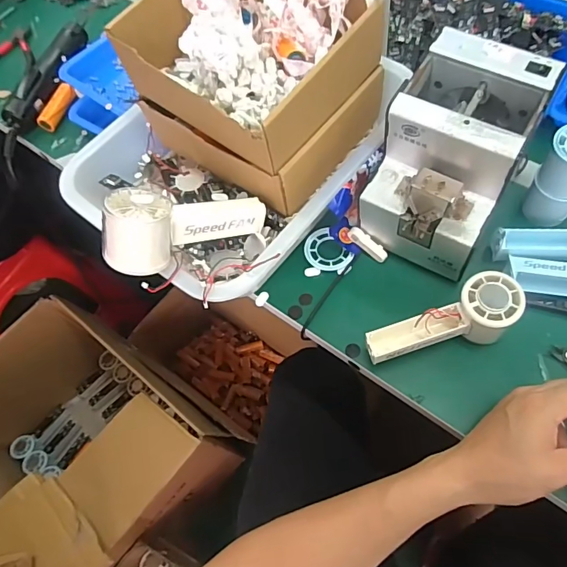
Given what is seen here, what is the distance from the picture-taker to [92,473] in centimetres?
87.6

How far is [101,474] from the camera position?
2.866 ft

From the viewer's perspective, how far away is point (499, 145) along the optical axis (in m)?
0.373

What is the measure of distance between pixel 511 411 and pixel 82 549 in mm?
725

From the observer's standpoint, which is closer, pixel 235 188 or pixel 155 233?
pixel 155 233

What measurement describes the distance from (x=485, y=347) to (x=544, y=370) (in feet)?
0.196

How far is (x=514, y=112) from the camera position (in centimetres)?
42.8

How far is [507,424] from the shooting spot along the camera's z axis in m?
0.337

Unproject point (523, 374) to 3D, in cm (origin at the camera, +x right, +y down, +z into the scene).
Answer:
(24.2, 9.1, 42.1)

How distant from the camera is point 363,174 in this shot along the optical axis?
0.477 meters

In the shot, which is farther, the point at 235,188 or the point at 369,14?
the point at 235,188

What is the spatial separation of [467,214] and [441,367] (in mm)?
155

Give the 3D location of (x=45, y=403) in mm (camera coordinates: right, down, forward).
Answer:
(-608, 313, 1208)

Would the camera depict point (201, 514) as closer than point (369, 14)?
No

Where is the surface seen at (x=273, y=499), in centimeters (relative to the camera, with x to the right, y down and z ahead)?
(-1.2, 30.2, 60.8)

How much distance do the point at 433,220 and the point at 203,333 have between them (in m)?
0.964

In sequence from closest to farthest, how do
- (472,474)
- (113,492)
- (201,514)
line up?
(472,474)
(113,492)
(201,514)

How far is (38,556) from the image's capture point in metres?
0.756

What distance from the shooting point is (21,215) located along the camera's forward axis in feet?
3.027

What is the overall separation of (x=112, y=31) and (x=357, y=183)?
271 millimetres

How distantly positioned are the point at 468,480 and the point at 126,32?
1.672ft

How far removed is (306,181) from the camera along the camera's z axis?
1.580 feet

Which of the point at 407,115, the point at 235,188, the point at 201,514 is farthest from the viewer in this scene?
the point at 201,514
